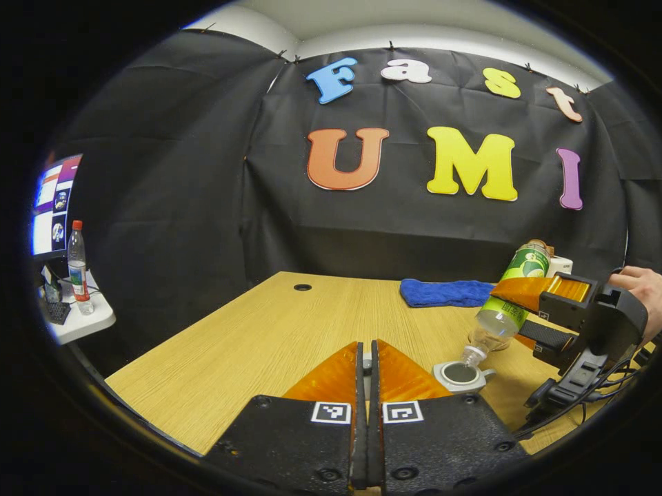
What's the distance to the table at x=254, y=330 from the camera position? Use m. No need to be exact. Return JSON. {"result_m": 0.39}
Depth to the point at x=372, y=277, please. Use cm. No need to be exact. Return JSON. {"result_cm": 77}
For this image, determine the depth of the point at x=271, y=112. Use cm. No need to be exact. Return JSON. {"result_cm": 83}
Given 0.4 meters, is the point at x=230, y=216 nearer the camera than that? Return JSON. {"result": false}
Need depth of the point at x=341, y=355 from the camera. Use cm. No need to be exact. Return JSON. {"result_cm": 12}
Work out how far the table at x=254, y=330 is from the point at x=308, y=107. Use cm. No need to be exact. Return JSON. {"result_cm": 101}
